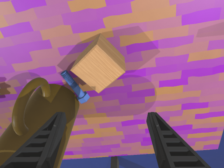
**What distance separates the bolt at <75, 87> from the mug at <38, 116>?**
2.3 in

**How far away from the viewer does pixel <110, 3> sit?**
6.5 in

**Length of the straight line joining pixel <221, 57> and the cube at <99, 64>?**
6.0 in

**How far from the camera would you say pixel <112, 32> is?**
7.2 in

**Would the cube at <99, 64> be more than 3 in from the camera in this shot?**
Yes

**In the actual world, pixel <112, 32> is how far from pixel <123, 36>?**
0.5 in

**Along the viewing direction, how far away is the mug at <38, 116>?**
6.8 in

